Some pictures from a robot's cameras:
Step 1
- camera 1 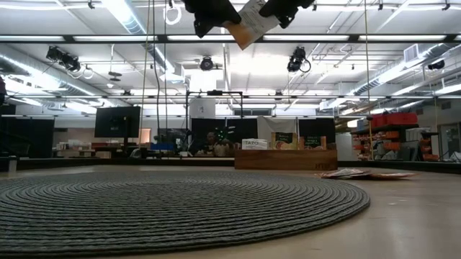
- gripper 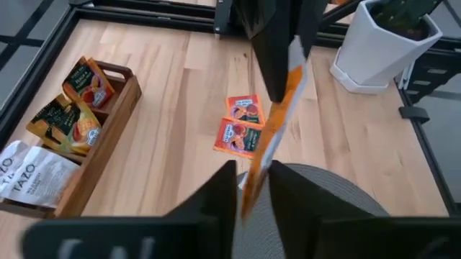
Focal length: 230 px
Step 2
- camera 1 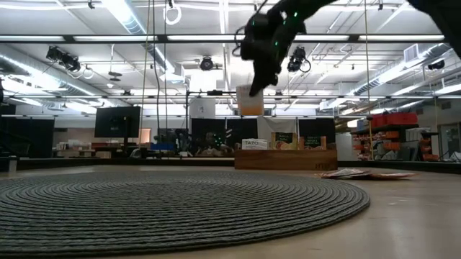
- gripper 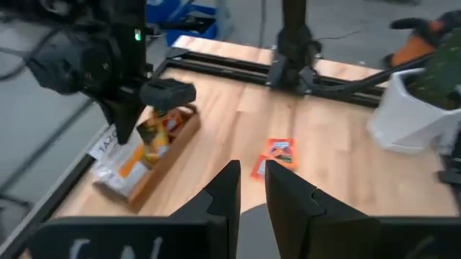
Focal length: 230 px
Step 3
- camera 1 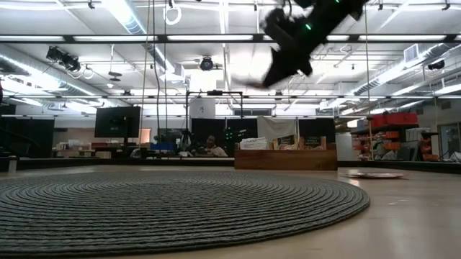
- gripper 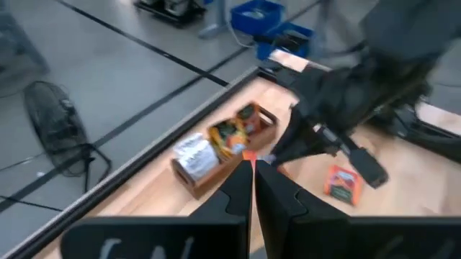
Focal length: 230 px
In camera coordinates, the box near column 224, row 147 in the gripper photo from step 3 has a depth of 19.1 in.
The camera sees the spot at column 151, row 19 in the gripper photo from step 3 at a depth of 123.1 in.
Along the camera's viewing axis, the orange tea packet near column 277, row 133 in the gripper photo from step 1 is 4.3 in out.
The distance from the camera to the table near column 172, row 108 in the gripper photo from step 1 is 16.8 in.
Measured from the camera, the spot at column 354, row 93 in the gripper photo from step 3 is 9.3 in away.
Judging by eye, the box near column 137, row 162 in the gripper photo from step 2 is 17.2 in from the camera.
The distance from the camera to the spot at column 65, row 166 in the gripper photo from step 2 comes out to 56.9 in.
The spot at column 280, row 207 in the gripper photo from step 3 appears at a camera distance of 2.6 in.
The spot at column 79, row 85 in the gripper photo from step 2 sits 8.4 in from the camera.
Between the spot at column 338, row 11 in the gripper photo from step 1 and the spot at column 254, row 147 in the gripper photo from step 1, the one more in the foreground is the spot at column 254, row 147 in the gripper photo from step 1.
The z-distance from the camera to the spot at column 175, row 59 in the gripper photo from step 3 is 96.7 in.
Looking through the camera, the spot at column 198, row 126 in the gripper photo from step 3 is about 23.4 in away.
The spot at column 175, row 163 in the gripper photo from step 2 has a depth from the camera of 19.5 in.
